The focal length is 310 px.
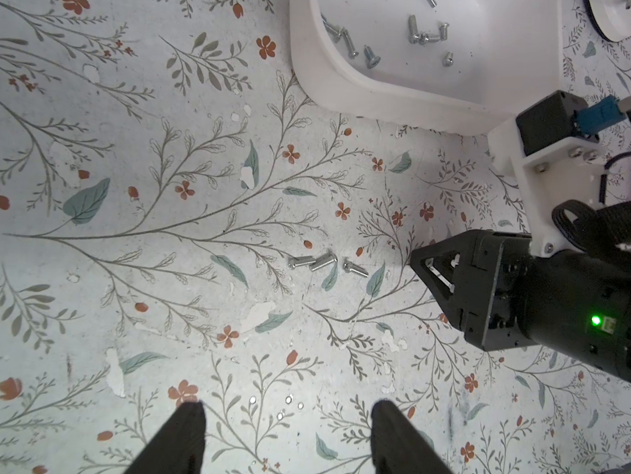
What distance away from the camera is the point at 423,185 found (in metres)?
0.300

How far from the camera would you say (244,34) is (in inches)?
9.16

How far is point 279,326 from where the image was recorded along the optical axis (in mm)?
233

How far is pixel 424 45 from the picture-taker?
0.989 feet

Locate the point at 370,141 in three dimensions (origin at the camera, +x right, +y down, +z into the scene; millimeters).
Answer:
(47, -78, 275)

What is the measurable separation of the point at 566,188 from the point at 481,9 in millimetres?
225

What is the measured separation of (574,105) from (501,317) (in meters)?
0.134

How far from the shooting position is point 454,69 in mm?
316

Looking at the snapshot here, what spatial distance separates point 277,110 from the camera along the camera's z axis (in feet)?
0.791

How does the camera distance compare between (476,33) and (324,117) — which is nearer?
(324,117)

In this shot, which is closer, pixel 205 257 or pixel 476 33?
pixel 205 257

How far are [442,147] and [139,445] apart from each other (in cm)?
33.9

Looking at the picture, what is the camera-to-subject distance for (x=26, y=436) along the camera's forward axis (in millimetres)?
164

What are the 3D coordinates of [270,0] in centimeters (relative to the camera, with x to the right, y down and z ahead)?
(-3.6, -17.4, 24.3)

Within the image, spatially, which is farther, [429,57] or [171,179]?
[429,57]

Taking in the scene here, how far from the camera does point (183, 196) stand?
208 millimetres

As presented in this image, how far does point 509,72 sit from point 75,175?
390mm
